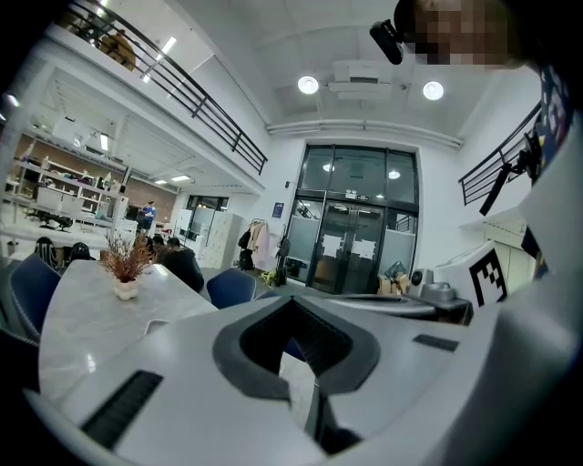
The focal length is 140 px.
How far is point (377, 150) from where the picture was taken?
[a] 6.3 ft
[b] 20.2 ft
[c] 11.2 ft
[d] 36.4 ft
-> [c] 11.2 ft
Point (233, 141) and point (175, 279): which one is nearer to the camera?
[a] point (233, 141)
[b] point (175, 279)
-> [b] point (175, 279)
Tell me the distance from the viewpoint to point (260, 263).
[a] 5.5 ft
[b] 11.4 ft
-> [b] 11.4 ft
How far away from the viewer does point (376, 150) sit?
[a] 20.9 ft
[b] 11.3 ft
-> [b] 11.3 ft
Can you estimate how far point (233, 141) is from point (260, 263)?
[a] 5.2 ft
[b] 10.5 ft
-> [b] 10.5 ft
